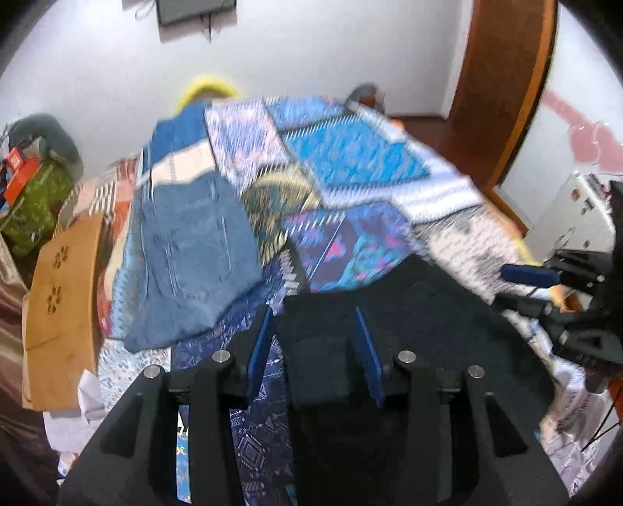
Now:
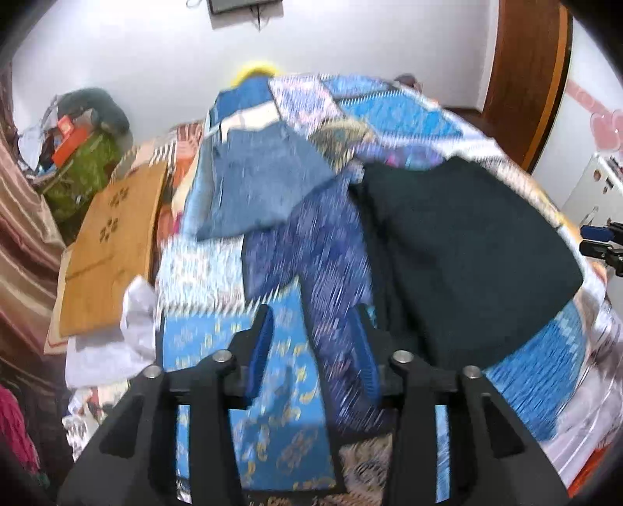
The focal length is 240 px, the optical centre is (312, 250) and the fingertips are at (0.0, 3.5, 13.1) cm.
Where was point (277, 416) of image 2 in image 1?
out of view
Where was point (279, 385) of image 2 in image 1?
out of view
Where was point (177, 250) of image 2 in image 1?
[110, 364]
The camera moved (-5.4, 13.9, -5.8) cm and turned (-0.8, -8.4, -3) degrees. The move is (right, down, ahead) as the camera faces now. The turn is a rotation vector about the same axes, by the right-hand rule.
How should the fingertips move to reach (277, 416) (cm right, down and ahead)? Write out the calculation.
Same point in image 1: out of view, so can't triangulate
Depth ≈ 15.7 cm
Right of the camera ≈ -2.9 cm
Down from the camera ≈ 13.3 cm
From the fingertips = (right, down, depth) - fingertips = (-2.9, 13.3, 15.7) - (0.0, 3.5, 13.1) = (-2.9, 9.8, 2.6) cm
Would the fingertips close on that exact spot? no
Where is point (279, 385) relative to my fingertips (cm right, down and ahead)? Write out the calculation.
Same point in image 1: out of view, so can't triangulate
Depth ≈ 17.9 cm
Right of the camera ≈ -2.8 cm
Down from the camera ≈ 11.4 cm
From the fingertips = (right, down, depth) - fingertips = (-2.8, 11.4, 17.9) - (0.0, 3.5, 13.1) = (-2.8, 7.9, 4.8) cm
Would the fingertips close on that exact spot? no
